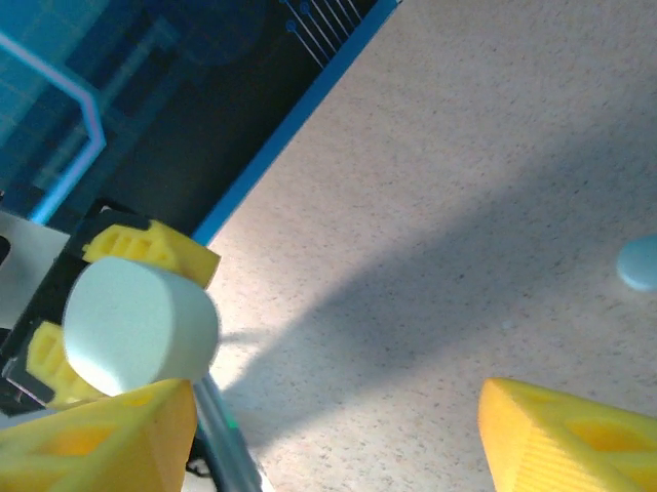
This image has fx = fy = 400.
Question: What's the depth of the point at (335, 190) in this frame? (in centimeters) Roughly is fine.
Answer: 56cm

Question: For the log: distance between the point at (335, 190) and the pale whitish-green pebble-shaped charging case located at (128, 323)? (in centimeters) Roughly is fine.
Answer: 45cm

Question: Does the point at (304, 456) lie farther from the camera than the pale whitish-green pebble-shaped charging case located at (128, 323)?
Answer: Yes

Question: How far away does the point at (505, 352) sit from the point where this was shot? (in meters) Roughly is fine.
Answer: 0.35m

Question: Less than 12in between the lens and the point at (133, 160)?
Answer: No

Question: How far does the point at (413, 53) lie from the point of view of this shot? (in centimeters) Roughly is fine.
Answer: 59cm

